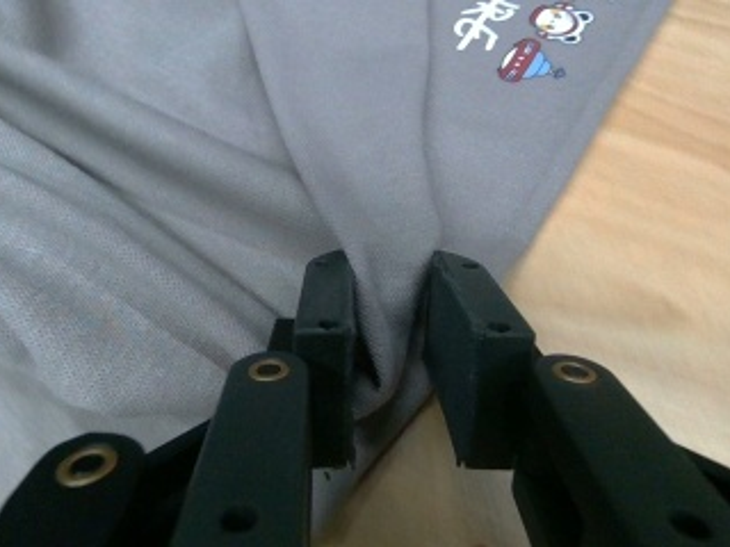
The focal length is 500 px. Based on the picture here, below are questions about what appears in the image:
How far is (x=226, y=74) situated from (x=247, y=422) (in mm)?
121

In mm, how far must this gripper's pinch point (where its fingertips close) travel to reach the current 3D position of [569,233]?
54

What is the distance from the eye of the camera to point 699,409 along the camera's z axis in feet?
0.360

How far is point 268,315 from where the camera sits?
97mm

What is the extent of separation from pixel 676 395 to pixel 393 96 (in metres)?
0.100

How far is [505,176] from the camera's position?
0.124 meters

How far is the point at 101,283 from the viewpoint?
96mm

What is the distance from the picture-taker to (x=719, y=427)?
108 mm

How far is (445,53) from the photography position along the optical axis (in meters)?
0.156

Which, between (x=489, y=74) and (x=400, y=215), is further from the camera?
(x=489, y=74)

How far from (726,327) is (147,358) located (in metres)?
0.127

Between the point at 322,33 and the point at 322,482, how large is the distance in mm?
134

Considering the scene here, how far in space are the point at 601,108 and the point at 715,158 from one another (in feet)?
0.110

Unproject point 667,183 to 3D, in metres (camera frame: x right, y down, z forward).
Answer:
(0.082, -0.024, 0.138)

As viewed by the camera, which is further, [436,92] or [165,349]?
[436,92]

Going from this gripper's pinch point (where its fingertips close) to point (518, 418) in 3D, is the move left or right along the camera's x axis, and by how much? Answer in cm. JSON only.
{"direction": "right", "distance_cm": 2.0}

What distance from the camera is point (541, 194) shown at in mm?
121

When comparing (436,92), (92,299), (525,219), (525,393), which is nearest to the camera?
(525,393)

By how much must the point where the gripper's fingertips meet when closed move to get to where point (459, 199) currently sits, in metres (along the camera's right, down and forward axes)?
(0.019, -0.024, 0.006)

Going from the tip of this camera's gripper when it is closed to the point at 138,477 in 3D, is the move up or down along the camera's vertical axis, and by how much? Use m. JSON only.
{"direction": "down", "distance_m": 0.017}

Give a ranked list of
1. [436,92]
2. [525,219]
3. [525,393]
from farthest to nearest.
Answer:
[436,92] → [525,219] → [525,393]

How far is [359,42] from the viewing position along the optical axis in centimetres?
15.5

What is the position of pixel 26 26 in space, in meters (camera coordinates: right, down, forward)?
(-0.109, -0.080, 0.153)

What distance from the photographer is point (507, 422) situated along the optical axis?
0.076 metres

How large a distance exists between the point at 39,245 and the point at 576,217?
0.416ft

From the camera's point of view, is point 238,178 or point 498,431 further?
point 238,178

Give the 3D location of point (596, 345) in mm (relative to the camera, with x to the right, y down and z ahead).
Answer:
(53, 16, 115)
